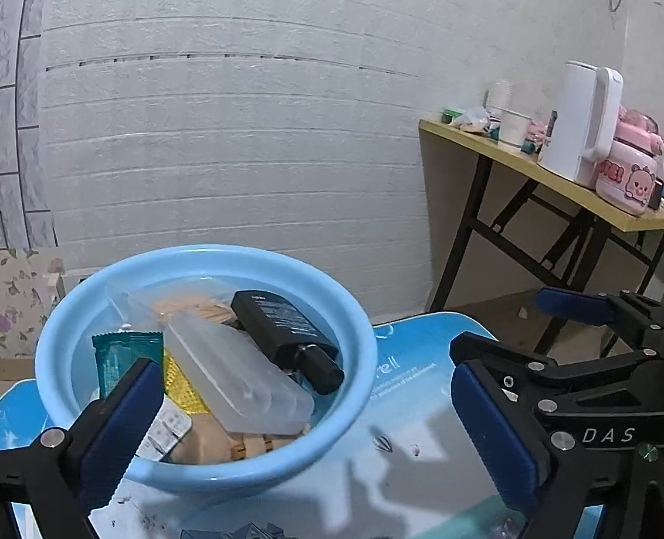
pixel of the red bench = Not visible
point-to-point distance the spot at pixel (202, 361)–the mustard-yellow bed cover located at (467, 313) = Not in frame
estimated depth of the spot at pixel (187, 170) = 69.8 cm
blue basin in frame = True
